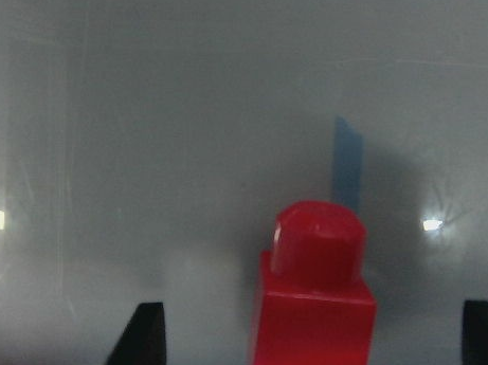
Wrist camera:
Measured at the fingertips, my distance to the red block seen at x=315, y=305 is 1 inch.
